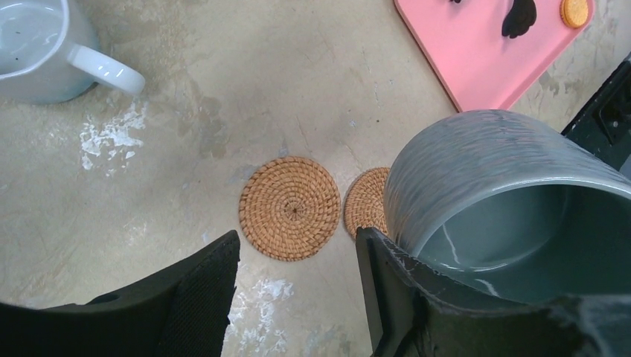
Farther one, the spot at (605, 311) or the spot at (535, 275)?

the spot at (535, 275)

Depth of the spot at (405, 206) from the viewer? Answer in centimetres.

12.9 centimeters

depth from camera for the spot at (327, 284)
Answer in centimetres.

35.0 centimeters

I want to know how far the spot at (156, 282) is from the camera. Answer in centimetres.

8.6 centimeters

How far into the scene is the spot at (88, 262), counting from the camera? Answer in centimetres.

26.9 centimeters

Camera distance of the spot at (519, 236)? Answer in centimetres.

15.7 centimeters

